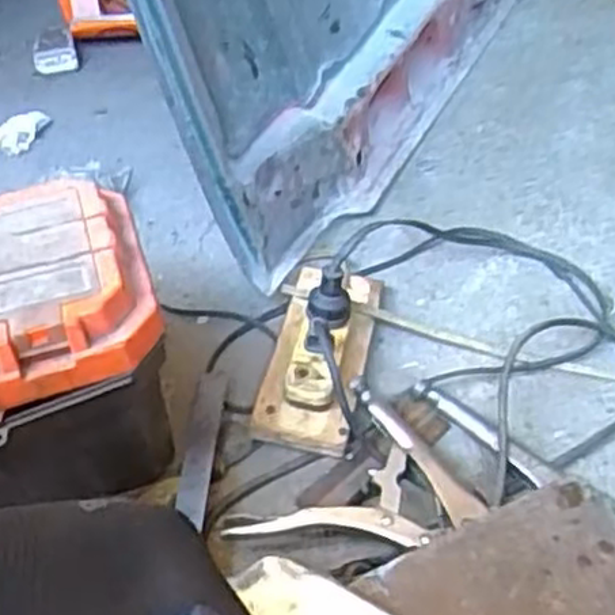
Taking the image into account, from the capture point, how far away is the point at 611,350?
790 millimetres

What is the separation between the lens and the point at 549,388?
2.553 ft

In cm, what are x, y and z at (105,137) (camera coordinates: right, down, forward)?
(-26.5, -22.2, 113.3)

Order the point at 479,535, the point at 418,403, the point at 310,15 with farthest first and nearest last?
the point at 310,15, the point at 418,403, the point at 479,535

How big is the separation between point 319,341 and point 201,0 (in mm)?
308

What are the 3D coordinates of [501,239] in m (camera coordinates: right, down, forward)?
(0.195, -0.070, 0.907)

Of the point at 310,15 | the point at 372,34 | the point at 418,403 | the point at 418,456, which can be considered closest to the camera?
the point at 418,456

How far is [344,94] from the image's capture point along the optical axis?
0.936 m

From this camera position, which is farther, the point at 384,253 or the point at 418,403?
the point at 384,253

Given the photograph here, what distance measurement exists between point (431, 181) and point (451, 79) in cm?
19.2

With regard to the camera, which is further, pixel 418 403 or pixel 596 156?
pixel 596 156

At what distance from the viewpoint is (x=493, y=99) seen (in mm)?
1115

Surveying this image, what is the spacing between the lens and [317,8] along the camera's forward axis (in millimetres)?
909

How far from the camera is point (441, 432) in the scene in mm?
750

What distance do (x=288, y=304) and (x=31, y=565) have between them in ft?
2.027

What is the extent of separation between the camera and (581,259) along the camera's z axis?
2.913 ft

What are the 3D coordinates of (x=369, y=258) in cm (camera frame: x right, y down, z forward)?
(6.3, -5.1, 91.3)

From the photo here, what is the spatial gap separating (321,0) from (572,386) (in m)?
0.464

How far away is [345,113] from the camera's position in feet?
3.019

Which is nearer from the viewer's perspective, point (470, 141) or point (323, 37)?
point (323, 37)

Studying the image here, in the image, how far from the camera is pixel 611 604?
1.246ft

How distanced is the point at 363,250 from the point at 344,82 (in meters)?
0.186

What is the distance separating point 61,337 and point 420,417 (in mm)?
321
